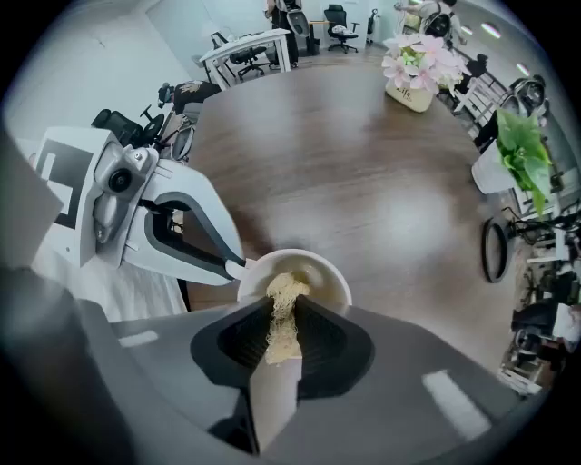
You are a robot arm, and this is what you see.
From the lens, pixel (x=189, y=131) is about 1343 mm away.
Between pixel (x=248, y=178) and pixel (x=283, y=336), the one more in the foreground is pixel (x=283, y=336).
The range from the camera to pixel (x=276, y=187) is 207 mm.
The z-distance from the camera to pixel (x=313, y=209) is 191 mm.
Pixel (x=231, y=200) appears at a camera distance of 215 mm.
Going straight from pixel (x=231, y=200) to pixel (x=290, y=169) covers 108 mm.
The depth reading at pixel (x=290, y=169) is 210 mm.
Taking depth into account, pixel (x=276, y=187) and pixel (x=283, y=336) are 189 mm apart.
